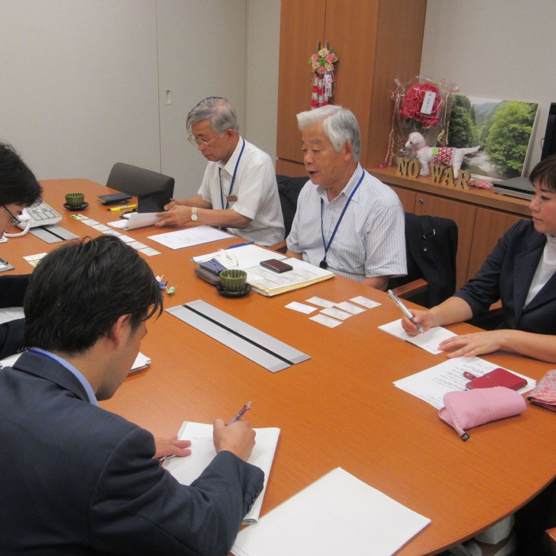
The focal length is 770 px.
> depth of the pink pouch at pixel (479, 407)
From the lens, the pink pouch at pixel (479, 407) is about 147.2 cm away.
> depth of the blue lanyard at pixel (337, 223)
From the lens, the blue lanyard at pixel (337, 223) is about 221.3 cm away.
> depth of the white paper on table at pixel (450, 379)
From the lens, the white paper on table at pixel (450, 379) is about 159.2 cm away.
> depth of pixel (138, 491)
From the lens, pixel (138, 491) is about 118.1 cm away.
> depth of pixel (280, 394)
From the lens, pixel (280, 394) is about 155.2 cm away.
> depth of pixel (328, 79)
From the lens, pixel (328, 79) is about 331.6 cm away.
